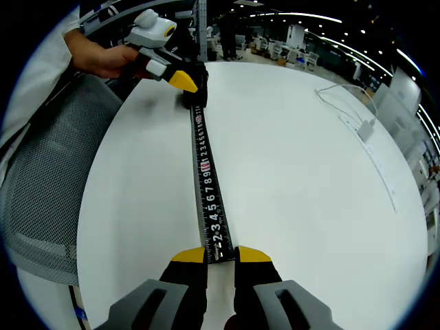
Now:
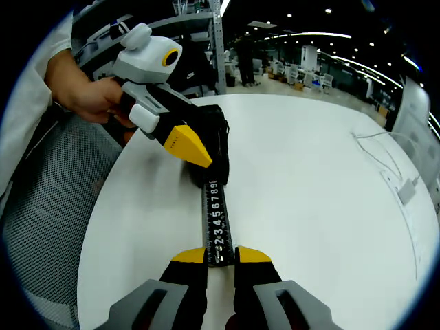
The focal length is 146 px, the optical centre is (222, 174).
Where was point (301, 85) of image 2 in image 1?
[284, 61]
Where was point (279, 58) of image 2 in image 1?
[264, 35]
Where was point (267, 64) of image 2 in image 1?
[250, 40]
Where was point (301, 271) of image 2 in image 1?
[262, 147]
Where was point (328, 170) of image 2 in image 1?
[283, 103]
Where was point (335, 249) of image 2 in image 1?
[289, 141]
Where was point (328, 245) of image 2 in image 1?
[282, 138]
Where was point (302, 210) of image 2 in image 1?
[260, 118]
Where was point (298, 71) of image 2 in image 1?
[282, 48]
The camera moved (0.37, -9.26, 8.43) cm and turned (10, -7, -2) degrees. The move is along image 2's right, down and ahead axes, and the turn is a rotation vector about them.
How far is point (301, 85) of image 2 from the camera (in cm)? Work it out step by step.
In image 1: (284, 61)
Lens distortion: too large to triangulate
Depth ≈ 267.2 cm
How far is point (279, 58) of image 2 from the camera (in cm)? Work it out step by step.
In image 1: (264, 35)
Lens distortion: too large to triangulate
Depth ≈ 347.9 cm
